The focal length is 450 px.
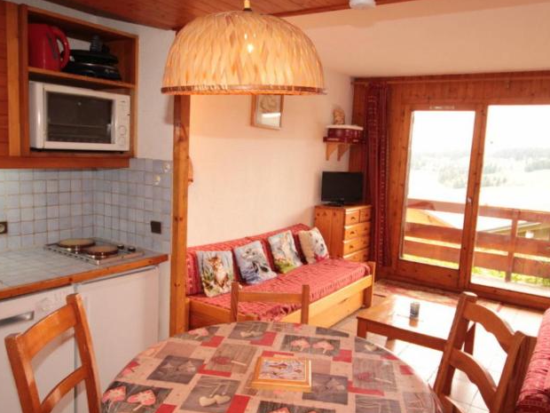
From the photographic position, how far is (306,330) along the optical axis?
6.24 feet

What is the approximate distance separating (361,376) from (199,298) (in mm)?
1905

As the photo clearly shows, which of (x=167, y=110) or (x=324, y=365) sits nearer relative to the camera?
(x=324, y=365)

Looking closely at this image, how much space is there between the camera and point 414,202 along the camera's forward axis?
5.55 metres

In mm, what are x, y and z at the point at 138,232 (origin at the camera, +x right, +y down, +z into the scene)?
(-855, 159, 2890)

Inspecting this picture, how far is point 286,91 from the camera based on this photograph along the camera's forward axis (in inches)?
49.4

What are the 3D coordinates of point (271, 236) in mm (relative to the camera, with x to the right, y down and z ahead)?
(-32, 278, 4258)

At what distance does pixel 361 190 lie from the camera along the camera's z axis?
563 centimetres

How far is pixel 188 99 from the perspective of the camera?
265cm

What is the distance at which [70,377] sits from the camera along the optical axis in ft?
5.41

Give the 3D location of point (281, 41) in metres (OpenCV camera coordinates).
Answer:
(0.02, -0.45, 1.22)

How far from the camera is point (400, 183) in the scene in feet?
18.1

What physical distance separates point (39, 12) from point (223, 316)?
2019mm

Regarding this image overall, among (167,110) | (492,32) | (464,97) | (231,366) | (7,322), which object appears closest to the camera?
(231,366)

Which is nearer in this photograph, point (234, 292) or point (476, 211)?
point (234, 292)

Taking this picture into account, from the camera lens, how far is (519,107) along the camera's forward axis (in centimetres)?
475

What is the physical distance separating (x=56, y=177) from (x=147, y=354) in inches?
64.0

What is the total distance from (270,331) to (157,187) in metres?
1.30

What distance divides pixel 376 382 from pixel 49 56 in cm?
216

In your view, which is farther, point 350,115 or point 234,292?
point 350,115

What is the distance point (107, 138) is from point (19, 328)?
1.08 meters

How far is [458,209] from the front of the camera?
5.25m

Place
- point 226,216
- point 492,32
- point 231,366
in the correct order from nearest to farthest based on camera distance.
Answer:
point 231,366 < point 492,32 < point 226,216
